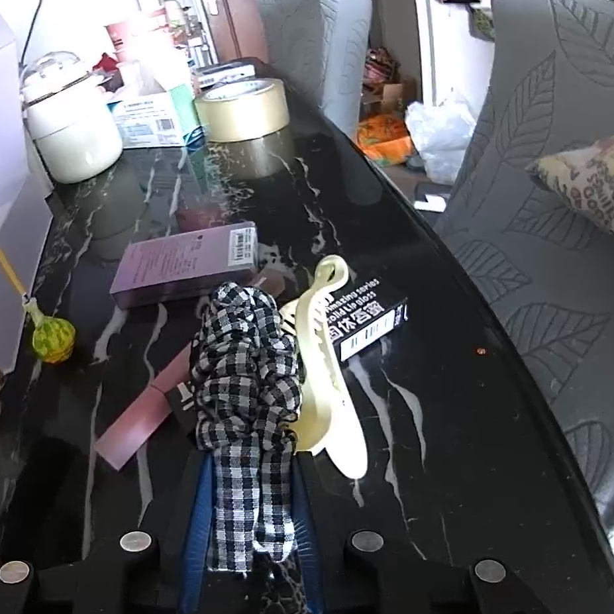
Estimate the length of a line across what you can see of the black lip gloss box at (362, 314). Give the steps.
Actual size ~ 3.0 cm
Endpoints: (344, 287), (379, 339)
Size in the image = sqrt((379 - 344)**2 + (339 - 287)**2) = 63 px
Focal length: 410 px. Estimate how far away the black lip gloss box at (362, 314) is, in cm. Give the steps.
Distance = focal length * actual size / size in the image = 410 * 3.0 / 63 = 19.5 cm
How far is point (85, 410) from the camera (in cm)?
20.2
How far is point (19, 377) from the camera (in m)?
0.230
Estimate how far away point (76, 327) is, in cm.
24.8
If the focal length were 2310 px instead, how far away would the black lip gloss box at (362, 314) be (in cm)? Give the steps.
Distance = focal length * actual size / size in the image = 2310 * 3.0 / 63 = 110.0 cm
